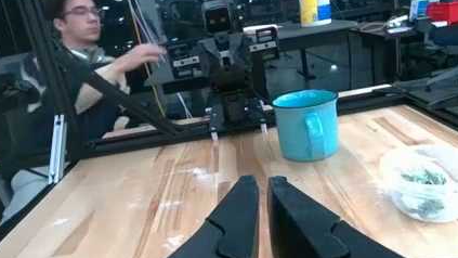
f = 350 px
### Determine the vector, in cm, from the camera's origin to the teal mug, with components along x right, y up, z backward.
(10.7, 3.3, -53.6)

